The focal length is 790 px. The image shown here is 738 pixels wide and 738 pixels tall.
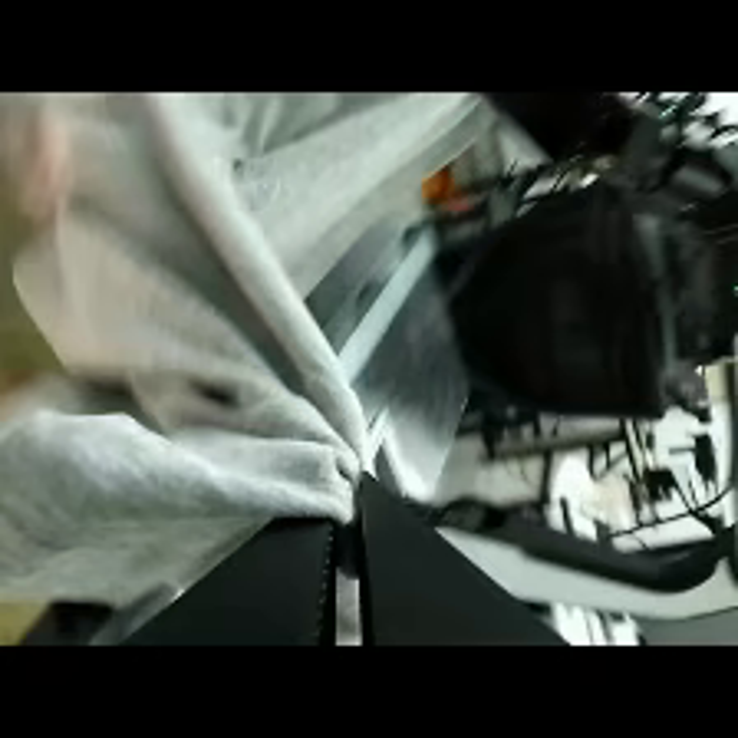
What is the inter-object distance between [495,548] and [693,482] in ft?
8.45

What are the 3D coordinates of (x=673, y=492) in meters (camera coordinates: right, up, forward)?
(1.251, -0.421, 3.002)

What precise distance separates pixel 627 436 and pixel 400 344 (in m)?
2.33

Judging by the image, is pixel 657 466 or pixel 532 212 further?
pixel 657 466

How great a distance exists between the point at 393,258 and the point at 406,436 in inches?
9.32

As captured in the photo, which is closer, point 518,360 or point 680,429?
point 518,360

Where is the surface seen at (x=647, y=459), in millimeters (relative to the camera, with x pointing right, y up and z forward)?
(1188, -306, 3101)

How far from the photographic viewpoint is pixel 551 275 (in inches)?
65.92

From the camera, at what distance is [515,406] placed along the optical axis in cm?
181.0

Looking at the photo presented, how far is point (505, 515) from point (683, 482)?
253.4 cm

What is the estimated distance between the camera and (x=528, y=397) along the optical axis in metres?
1.78

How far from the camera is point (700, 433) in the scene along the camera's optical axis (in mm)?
3115

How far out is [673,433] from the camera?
3.14 meters

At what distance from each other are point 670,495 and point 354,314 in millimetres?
2459

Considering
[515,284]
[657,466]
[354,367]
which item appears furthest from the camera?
[657,466]

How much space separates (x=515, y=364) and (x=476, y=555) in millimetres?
1083

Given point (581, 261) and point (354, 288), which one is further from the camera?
point (581, 261)

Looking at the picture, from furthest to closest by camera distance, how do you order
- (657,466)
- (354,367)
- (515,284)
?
(657,466) > (515,284) > (354,367)

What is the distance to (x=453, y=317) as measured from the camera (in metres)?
1.80

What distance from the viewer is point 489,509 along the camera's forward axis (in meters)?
0.78

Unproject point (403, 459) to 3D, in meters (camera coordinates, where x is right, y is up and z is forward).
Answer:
(0.074, -0.097, 0.982)

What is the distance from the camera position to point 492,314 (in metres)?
1.76

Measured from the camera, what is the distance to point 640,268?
1573mm
